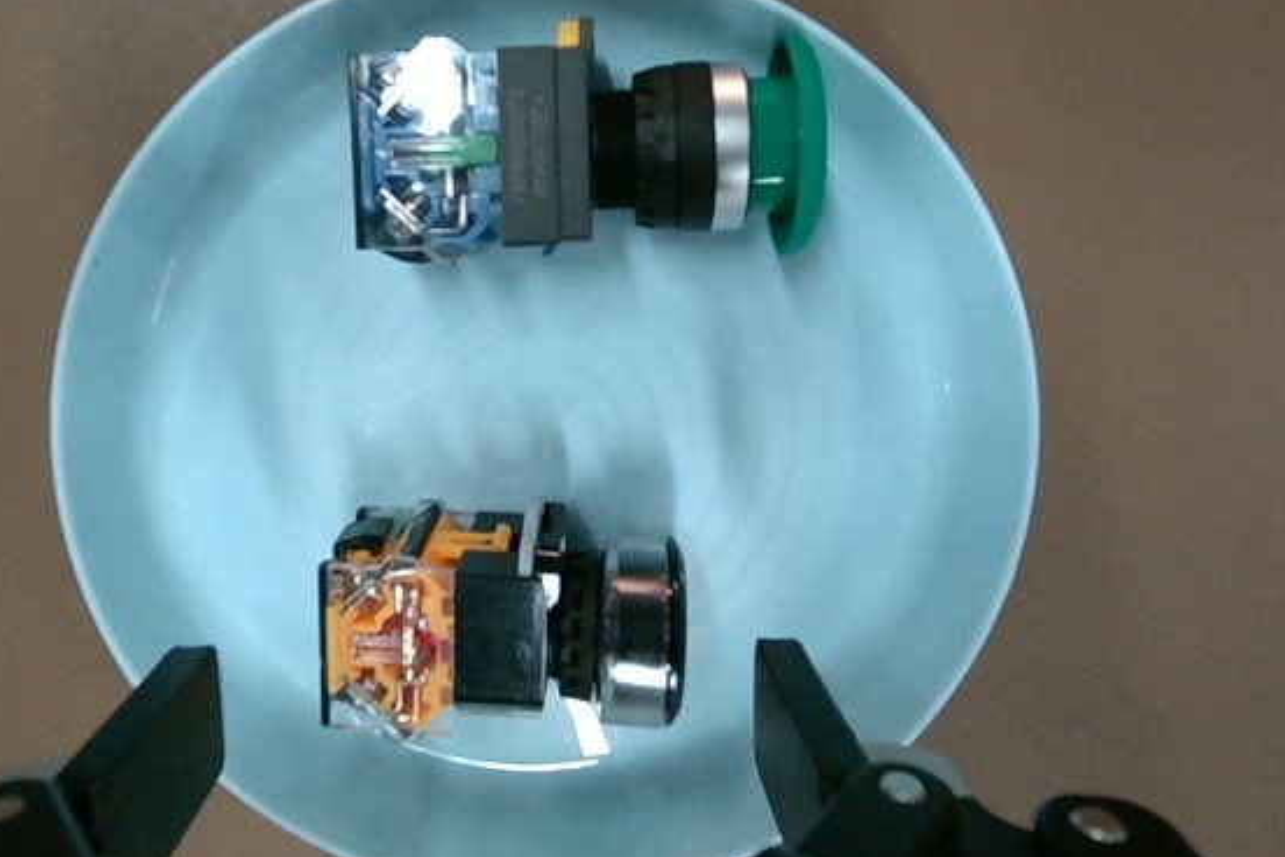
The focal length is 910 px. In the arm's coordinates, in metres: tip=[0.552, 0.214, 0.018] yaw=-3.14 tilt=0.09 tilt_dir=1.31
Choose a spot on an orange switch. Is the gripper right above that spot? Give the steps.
Orange switch: at (499, 618)
Spot straight below the gripper: (493, 660)
Offset right in the picture ≈ 0.001 m
Offset up in the picture ≈ 0.008 m
Picture right, in the arm's axes = (cos(yaw), sin(yaw)) = (cos(-3.14), sin(-3.14)) = (-1.000, -0.002)
Picture up, in the arm's axes = (-sin(yaw), cos(yaw)) = (0.002, -1.000)
Move = offset right × picture right + offset up × picture up = 0.001 × (-1.000, -0.002) + 0.008 × (0.002, -1.000) = (-0.001, -0.008) m
New position = tip + move = (0.552, 0.214) + (-0.001, -0.008) = (0.551, 0.206) m
Distance to move = √((-0.001)² + (-0.008)²) = 0.008 m
Lined up (within 0.02 m)? 0.008 < 0.02, so yes
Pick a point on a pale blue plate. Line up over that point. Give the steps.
Pale blue plate: at (215, 336)
Spot straight below the gripper: (493, 660)
Offset right in the picture ≈ -0.058 m
Offset up in the picture ≈ 0.055 m
Picture right, in the arm's axes = (cos(yaw), sin(yaw)) = (cos(-3.14), sin(-3.14)) = (-1.000, -0.002)
Picture up, in the arm's axes = (-sin(yaw), cos(yaw)) = (0.002, -1.000)
Move = offset right × picture right + offset up × picture up = -0.058 × (-1.000, -0.002) + 0.055 × (0.002, -1.000) = (0.058, -0.055) m
New position = tip + move = (0.552, 0.214) + (0.058, -0.055) = (0.610, 0.159) m
Distance to move = √(0.058² + (-0.055)²) = 0.080 m
Lined up to begin with (within 0.02 m)? 0.080 ≥ 0.02, so no
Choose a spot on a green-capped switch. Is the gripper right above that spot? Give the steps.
Green-capped switch: at (566, 147)
Spot straight below the gripper: (493, 660)
Offset right in the picture ≈ 0.014 m
Offset up in the picture ≈ 0.091 m
Picture right, in the arm's axes = (cos(yaw), sin(yaw)) = (cos(-3.14), sin(-3.14)) = (-1.000, -0.002)
Picture up, in the arm's axes = (-sin(yaw), cos(yaw)) = (0.002, -1.000)
Move = offset right × picture right + offset up × picture up = 0.014 × (-1.000, -0.002) + 0.091 × (0.002, -1.000) = (-0.014, -0.091) m
New position = tip + move = (0.552, 0.214) + (-0.014, -0.091) = (0.538, 0.123) m
Distance to move = √((-0.014)² + (-0.091)²) = 0.092 m
Lined up (within 0.02 m)? 0.092 ≥ 0.02, so no
